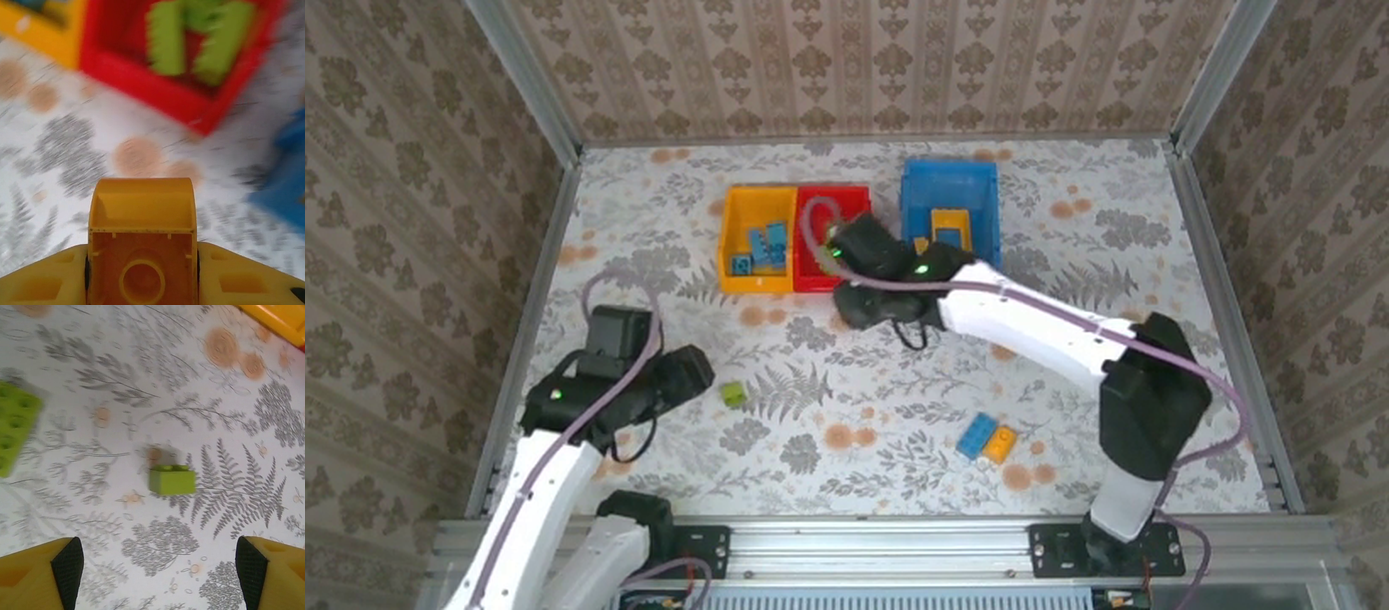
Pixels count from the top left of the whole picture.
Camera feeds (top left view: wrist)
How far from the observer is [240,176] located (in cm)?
23.8

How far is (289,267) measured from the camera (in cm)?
22.7

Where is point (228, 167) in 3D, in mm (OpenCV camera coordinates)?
(65, 13, 239)

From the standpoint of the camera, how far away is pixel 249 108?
0.247m

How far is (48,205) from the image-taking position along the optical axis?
0.235 metres

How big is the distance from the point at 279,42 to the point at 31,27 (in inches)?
8.59

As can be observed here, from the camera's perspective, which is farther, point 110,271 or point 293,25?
point 293,25

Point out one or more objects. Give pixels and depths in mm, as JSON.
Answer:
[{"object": "orange-yellow brick", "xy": [142, 217], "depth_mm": 82}, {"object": "red bin", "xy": [149, 91], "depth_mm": 210}]

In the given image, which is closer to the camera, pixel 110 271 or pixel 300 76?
pixel 110 271

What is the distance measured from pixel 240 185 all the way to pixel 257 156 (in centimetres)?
2.9

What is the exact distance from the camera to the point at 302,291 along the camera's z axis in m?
0.062

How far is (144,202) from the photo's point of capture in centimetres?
8.3

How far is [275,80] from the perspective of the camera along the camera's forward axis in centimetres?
25.1

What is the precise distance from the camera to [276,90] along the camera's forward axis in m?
0.249

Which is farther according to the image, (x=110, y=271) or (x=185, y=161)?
(x=185, y=161)

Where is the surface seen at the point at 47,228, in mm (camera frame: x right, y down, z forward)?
(-92, 66, 233)

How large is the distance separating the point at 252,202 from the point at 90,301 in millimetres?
164

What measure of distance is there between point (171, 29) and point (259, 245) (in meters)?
0.190
